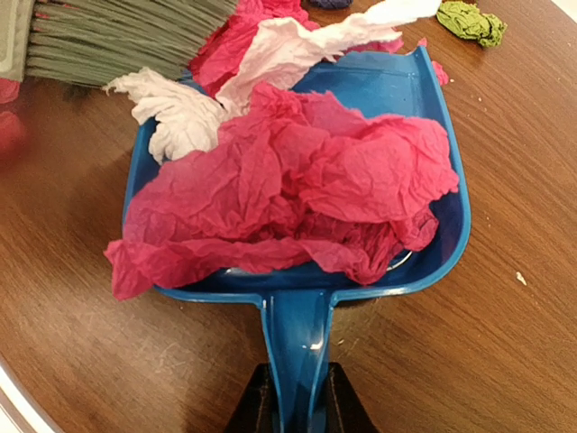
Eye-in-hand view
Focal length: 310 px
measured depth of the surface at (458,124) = 151 mm
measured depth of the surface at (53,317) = 97 mm
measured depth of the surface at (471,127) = 151 mm
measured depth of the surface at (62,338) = 95 mm
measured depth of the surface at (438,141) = 87 mm
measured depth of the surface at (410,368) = 107 mm
